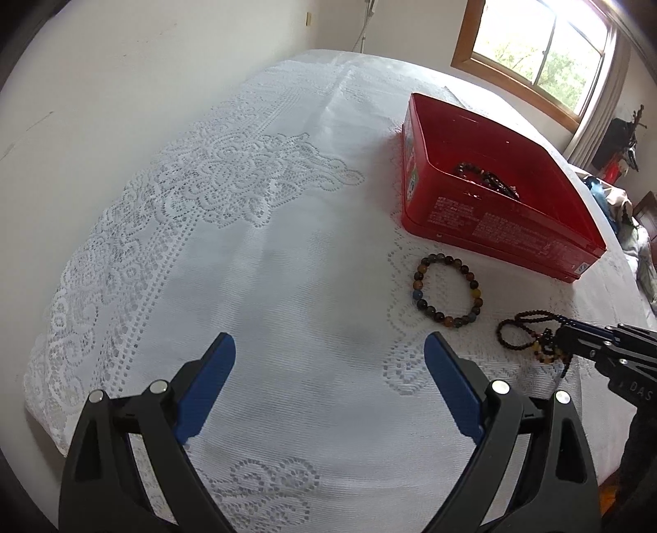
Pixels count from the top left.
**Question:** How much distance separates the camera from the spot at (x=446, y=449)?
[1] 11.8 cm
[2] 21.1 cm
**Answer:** 1

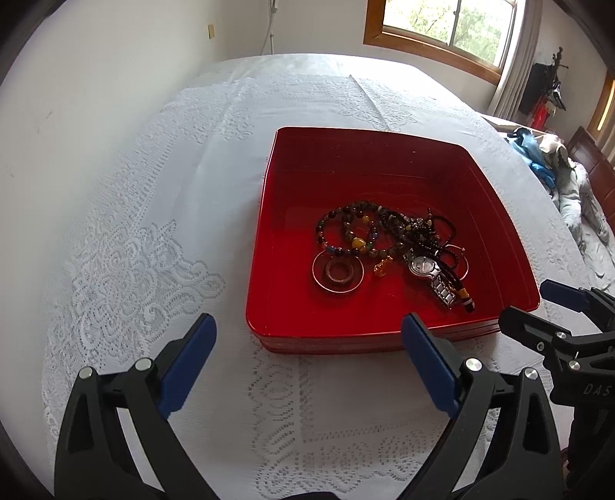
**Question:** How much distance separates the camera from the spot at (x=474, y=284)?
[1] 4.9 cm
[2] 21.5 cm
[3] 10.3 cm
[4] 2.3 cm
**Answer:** 2

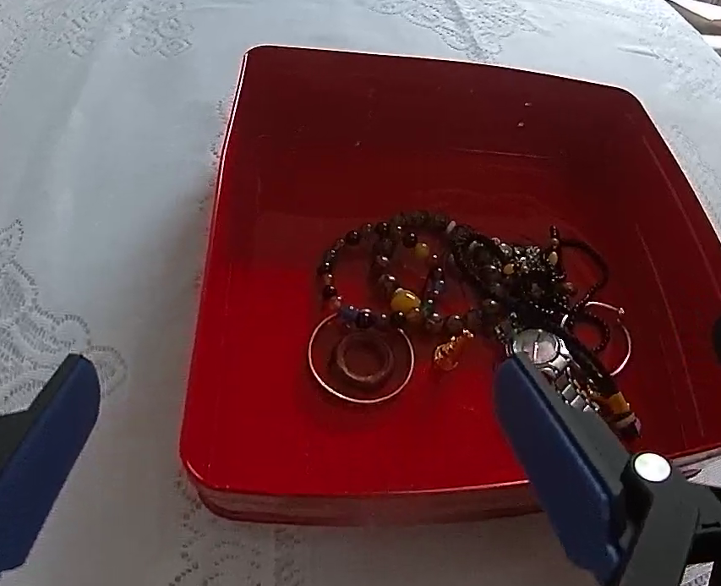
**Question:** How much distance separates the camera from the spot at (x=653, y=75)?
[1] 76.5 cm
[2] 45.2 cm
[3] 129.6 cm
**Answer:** 2

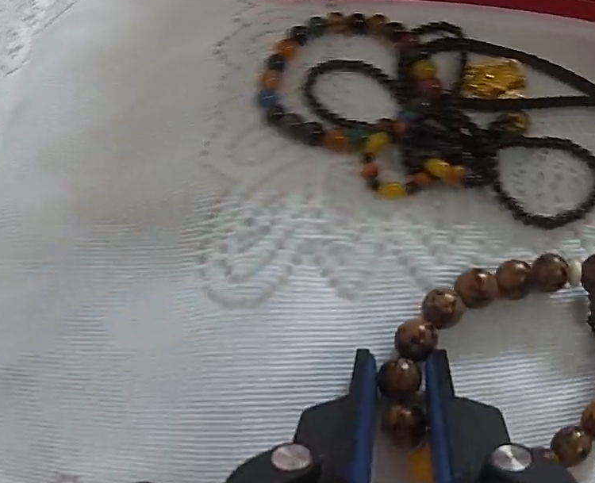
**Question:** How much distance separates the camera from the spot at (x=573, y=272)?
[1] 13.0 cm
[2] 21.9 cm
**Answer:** 1

